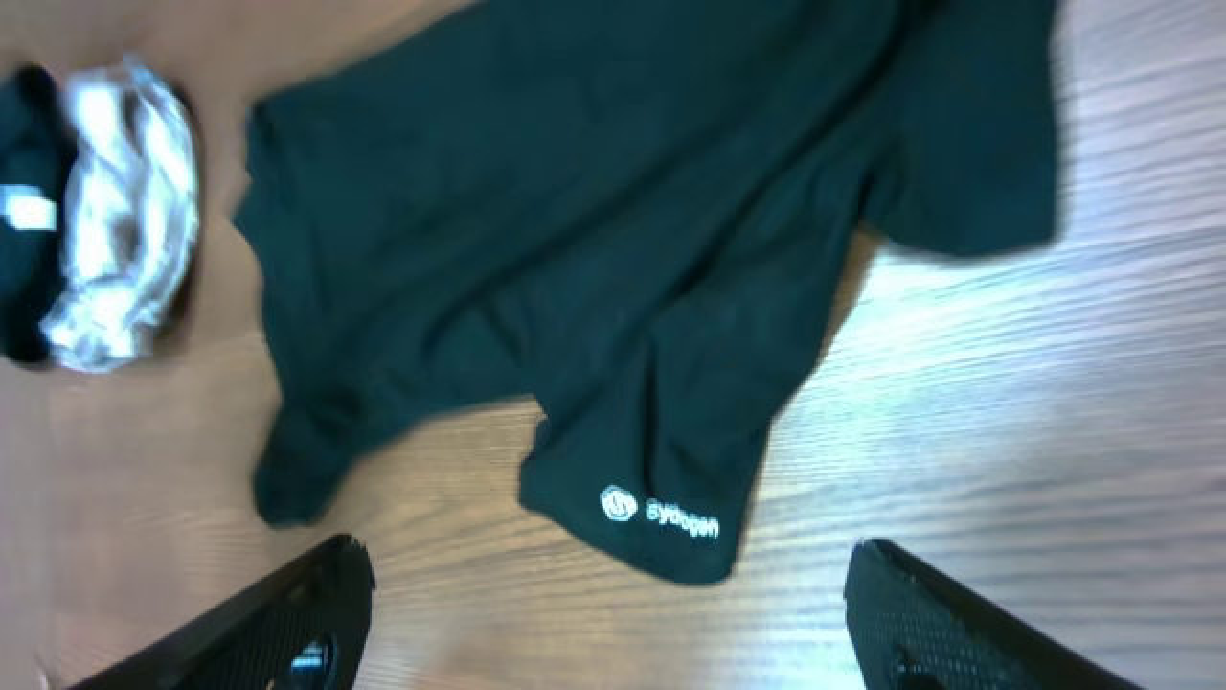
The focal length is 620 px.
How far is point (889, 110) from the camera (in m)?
0.30
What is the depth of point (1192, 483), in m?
0.24
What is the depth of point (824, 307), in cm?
30.1
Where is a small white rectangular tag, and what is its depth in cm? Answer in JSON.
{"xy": [31, 211], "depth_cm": 54.7}
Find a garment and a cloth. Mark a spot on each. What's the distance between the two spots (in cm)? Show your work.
Garment: at (564, 192), depth ≈ 38.6 cm
Cloth: at (35, 140), depth ≈ 56.4 cm
Offset in the image plane ≈ 50.5 cm
Depth offset = 56.4 - 38.6 = 17.8 cm
Total distance = sqrt(offset in the image plane^2 + depth offset^2) = sqrt(50.5^2 + 17.8^2) = 53.5 cm
